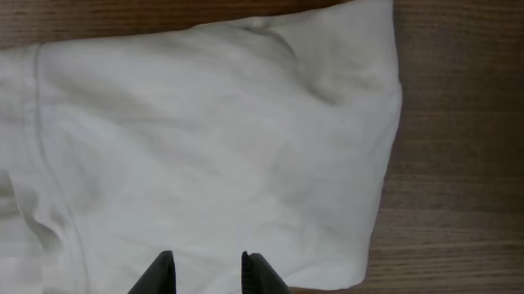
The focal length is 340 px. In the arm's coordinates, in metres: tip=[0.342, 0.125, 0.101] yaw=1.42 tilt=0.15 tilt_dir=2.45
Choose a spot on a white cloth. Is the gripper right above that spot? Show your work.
White cloth: at (191, 141)
Spot straight below the gripper: (203, 152)
Error right in the image ≈ -0.006 m
Error up in the image ≈ 0.006 m
Image right, in the arm's axes = (cos(yaw), sin(yaw)) = (cos(1.42), sin(1.42)) = (0.150, 0.989)
Image up, in the arm's axes = (-sin(yaw), cos(yaw)) = (-0.989, 0.150)
Move = error right · image right + error up · image up = -0.006 · (0.150, 0.989) + 0.006 · (-0.989, 0.150) = (-0.007, -0.005) m
Goal = tip + move = (0.342, 0.125) + (-0.007, -0.005) = (0.335, 0.120) m
Length of the move = √((-0.007)² + (-0.005)²) = 0.009 m
Lined up (within 0.02 m)? 0.009 < 0.02, so yes
